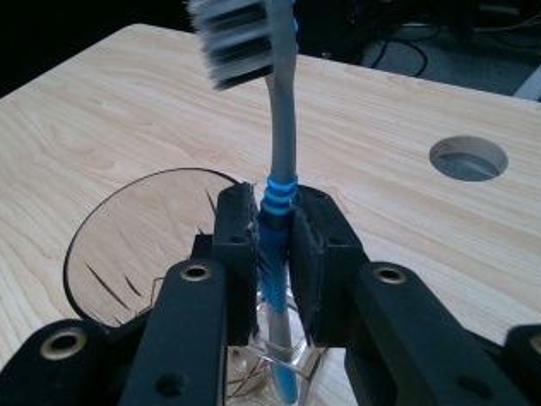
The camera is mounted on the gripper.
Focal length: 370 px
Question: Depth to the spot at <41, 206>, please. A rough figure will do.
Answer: 32 cm

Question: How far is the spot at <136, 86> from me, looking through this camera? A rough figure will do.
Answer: 44 cm

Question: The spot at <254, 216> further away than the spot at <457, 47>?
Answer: No

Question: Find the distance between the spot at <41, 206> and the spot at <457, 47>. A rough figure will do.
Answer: 175 cm

